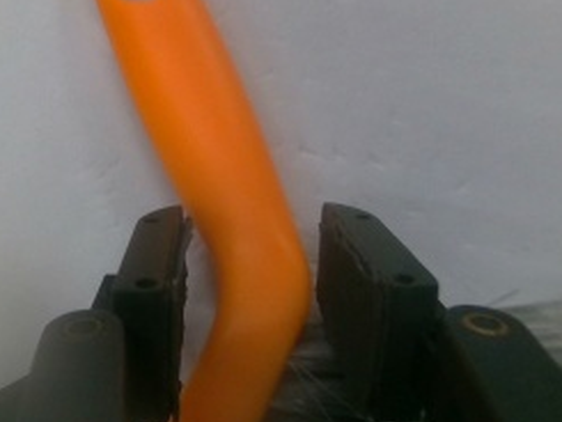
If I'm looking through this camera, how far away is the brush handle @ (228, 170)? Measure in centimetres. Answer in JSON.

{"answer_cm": 8.9}

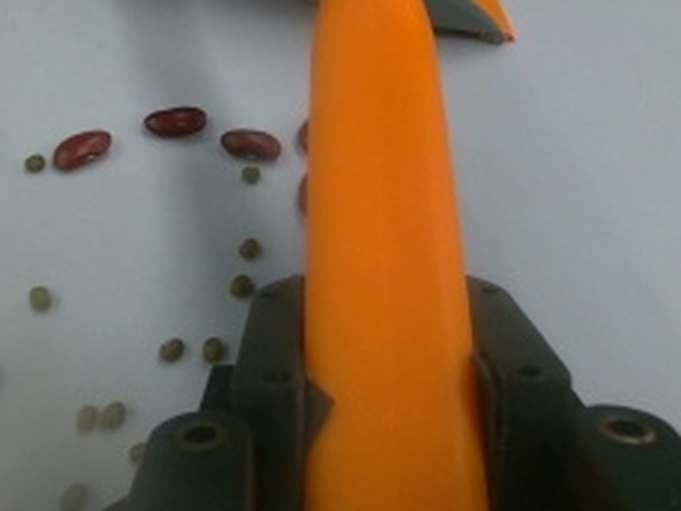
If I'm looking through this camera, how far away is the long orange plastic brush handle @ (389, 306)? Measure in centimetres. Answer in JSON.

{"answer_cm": 8.0}

